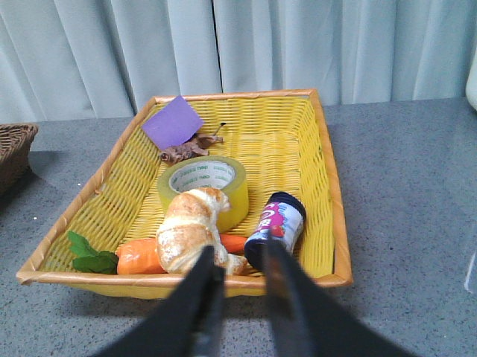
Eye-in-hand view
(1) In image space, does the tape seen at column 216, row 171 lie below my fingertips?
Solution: No.
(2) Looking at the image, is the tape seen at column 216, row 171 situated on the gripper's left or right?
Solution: Left, no doubt.
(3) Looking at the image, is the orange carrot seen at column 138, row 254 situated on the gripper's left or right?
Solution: Left, no doubt.
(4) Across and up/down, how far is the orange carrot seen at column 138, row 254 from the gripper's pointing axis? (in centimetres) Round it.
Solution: Go 10 centimetres left and 13 centimetres down.
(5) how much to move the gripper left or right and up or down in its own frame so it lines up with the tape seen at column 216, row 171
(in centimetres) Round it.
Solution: Move 3 centimetres left and 10 centimetres down.
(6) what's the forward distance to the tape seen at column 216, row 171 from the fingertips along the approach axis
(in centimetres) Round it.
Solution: Still 36 centimetres.
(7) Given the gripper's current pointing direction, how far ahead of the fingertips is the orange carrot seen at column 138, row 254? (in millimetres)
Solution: 205 millimetres more.
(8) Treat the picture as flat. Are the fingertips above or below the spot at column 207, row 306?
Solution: In the picture, the fingertips are above the spot at column 207, row 306.
